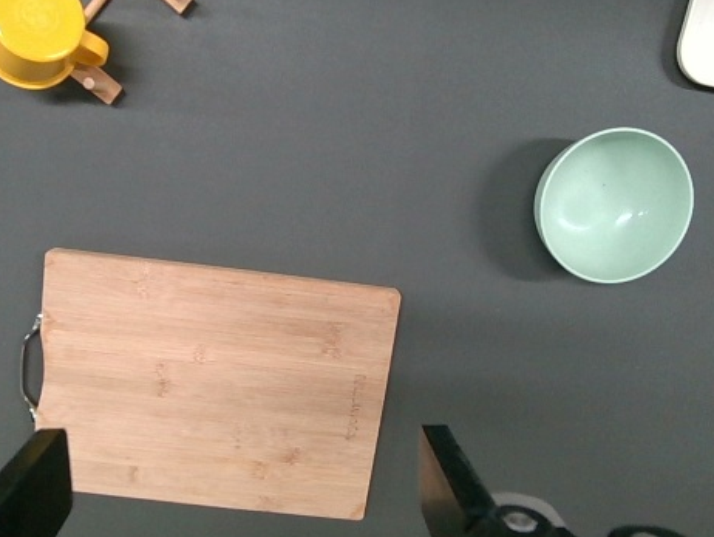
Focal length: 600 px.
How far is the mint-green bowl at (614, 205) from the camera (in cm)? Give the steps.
Actual size ≈ 13.2 cm
Edges: (582, 140), (649, 273)
Size in pixels = sqrt((649 - 582)^2 + (273 - 140)^2) = 149 px
Depth = focal length * actual size / size in pixels = 600 * 13.2 / 149 = 53.2 cm
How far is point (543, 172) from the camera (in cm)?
56.2
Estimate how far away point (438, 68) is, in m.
0.55
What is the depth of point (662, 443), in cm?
60.9
